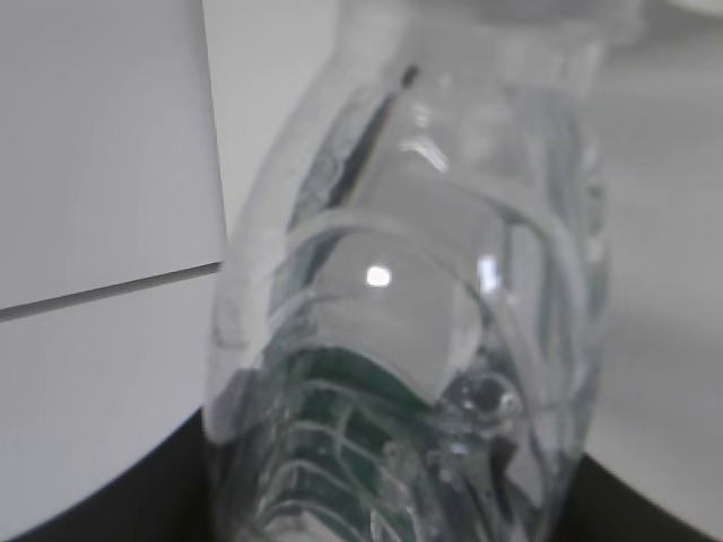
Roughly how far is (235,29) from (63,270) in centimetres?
19.2

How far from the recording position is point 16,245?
1.119 ft

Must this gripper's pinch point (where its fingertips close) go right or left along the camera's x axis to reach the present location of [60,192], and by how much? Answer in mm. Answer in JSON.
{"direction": "left", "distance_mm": 193}

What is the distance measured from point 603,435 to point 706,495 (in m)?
0.038

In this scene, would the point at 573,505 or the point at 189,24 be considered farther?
the point at 189,24

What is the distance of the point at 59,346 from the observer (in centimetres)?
36.6

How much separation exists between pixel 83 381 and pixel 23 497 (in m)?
0.081

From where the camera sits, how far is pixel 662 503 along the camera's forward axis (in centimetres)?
20.9

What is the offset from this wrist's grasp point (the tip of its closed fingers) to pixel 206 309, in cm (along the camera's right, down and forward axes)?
(-12.4, 1.4, 31.7)

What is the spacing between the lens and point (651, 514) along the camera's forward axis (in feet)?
0.235

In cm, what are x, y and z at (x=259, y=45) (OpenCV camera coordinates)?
(-6.4, -13.0, 35.1)

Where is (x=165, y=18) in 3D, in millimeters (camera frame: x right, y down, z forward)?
(-136, -162, 389)

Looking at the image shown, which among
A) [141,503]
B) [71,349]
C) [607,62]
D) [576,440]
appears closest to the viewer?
[141,503]

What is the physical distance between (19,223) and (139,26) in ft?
0.495

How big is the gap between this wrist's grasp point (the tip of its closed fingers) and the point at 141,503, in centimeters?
5.8

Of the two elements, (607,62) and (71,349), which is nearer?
(607,62)

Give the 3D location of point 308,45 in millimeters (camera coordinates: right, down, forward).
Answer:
(-30, -116, 314)

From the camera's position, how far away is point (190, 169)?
0.413 metres

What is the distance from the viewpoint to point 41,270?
0.352 m

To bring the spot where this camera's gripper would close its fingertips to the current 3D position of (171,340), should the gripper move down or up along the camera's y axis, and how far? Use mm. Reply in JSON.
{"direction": "down", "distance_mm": 35}

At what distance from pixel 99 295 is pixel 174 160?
4.21 inches

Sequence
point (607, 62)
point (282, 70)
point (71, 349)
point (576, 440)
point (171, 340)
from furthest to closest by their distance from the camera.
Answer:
point (171, 340)
point (71, 349)
point (282, 70)
point (576, 440)
point (607, 62)

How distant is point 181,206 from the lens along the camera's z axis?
0.411 metres

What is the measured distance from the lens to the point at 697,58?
0.173 m

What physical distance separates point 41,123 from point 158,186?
81 millimetres

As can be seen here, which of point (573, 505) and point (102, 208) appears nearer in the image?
point (573, 505)

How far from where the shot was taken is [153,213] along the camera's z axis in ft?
1.301
